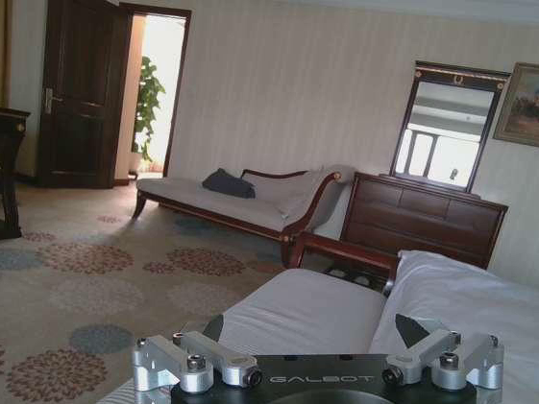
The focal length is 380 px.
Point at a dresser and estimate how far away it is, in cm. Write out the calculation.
Location: (423, 216)
Endpoints: (349, 206), (496, 237)
Apparent size = sqrt((496 - 349)^2 + (237 - 206)^2) = 150 px
Actual size: about 109.2 cm
Depth = focal length * actual size / apparent size = 380 * 109.2 / 150 = 276.6 cm
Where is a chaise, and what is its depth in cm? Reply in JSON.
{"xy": [240, 197], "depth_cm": 345.3}
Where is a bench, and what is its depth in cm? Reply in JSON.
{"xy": [299, 311], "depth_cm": 117.6}
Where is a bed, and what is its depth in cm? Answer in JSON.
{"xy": [519, 337], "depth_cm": 85.3}
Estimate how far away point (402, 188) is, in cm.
287.5
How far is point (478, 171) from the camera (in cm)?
306.6
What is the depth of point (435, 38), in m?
3.038
